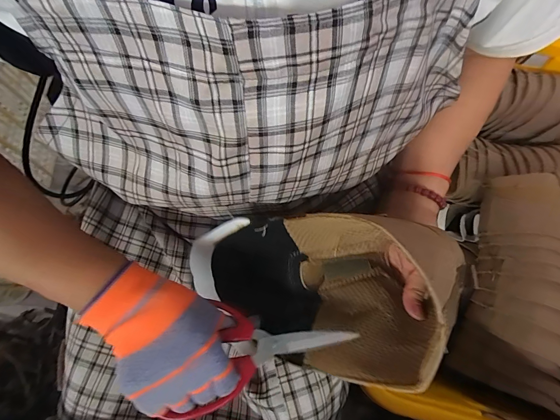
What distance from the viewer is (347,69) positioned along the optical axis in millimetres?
167

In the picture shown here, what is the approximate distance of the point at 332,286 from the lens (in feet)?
1.07

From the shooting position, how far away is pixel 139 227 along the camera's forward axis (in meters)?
0.37

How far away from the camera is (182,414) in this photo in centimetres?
25.2

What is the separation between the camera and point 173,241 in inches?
14.28

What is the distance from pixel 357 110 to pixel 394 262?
211mm

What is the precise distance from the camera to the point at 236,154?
0.20 m

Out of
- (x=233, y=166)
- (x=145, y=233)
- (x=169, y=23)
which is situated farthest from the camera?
(x=145, y=233)

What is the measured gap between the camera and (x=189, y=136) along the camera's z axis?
0.20 metres

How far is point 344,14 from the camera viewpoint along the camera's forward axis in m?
0.14

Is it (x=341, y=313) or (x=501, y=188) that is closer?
(x=341, y=313)

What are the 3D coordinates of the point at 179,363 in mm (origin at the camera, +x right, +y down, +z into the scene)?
(-77, 117, 232)

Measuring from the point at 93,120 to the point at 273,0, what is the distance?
0.538 ft

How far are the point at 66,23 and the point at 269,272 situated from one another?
262mm

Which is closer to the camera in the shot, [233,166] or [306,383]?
[233,166]

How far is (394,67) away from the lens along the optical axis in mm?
185

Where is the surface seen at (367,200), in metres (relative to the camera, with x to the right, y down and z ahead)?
(0.104, -0.011, 0.363)

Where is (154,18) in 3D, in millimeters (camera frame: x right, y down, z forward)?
(-62, -94, 150)

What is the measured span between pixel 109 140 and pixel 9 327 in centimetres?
87.2

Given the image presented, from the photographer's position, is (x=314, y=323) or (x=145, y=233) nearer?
(x=314, y=323)

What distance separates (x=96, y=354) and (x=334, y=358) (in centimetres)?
25.0

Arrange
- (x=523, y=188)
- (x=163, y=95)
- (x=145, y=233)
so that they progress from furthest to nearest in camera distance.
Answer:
(x=523, y=188)
(x=145, y=233)
(x=163, y=95)

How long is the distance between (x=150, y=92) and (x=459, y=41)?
0.632 ft
